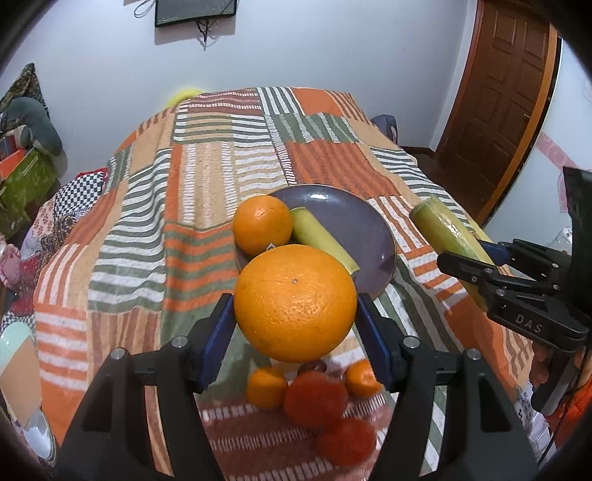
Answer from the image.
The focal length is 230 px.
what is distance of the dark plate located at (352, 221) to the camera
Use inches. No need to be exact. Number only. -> 12
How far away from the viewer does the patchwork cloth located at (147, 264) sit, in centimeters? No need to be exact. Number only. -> 24
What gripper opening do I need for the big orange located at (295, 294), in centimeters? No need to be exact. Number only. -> 6
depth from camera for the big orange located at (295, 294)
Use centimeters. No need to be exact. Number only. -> 10
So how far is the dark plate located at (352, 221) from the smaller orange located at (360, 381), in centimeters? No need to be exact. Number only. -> 20
